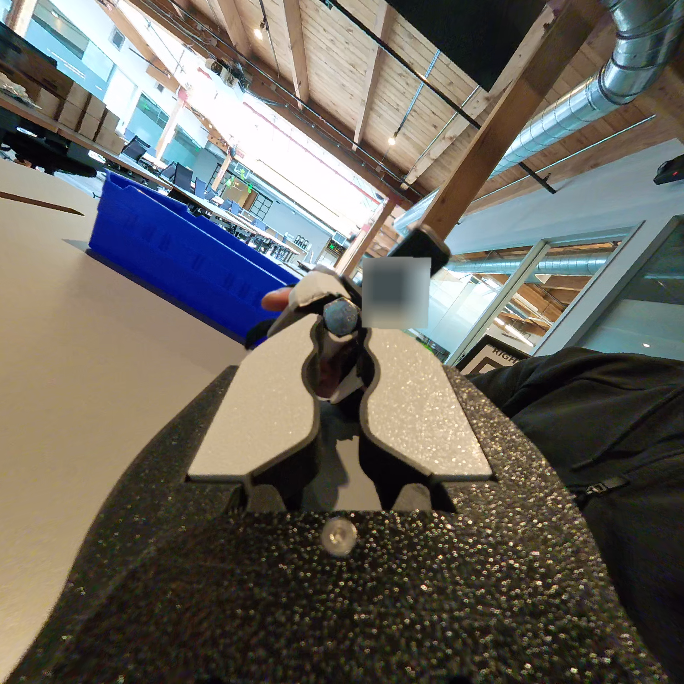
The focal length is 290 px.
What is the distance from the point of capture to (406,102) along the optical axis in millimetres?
3994

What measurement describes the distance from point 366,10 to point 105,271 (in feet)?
14.260

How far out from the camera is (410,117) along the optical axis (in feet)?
13.870

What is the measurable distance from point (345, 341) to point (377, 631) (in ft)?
0.676

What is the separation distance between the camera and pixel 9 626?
0.307 feet

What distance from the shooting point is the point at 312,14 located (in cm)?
353.0

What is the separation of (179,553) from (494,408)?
0.261ft

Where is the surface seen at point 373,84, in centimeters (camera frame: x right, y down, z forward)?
(42.9, -349.7, 390.5)

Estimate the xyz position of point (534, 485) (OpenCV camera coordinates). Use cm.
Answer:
(4.2, 3.1, 6.2)

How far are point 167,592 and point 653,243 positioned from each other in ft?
9.309

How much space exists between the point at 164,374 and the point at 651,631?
0.395m

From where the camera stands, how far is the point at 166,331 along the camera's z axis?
0.313 m

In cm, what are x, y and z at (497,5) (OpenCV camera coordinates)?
(91.0, -197.0, 167.9)

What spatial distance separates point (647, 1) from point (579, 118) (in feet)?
2.123

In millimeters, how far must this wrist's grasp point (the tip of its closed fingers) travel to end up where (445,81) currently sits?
4546

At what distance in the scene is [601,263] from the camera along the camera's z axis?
2.595m

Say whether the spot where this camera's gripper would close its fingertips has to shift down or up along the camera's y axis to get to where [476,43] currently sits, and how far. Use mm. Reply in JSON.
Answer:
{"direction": "up", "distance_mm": 1793}

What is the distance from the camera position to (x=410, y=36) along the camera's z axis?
3053 millimetres

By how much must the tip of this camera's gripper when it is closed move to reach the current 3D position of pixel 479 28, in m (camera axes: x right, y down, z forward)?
(0.820, -1.861, 1.569)

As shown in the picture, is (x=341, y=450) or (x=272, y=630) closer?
(x=272, y=630)

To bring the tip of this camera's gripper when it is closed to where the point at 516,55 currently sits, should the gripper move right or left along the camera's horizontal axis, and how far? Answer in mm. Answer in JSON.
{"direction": "right", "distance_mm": 1394}

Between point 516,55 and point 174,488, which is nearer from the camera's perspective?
point 174,488

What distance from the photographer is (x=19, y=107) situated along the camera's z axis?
137.0cm

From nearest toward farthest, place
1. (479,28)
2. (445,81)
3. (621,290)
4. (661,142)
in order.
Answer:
(479,28)
(621,290)
(661,142)
(445,81)

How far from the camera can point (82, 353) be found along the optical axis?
0.214 metres

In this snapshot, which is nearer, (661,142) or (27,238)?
(27,238)

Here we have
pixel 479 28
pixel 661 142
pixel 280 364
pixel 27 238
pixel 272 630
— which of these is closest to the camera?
pixel 272 630
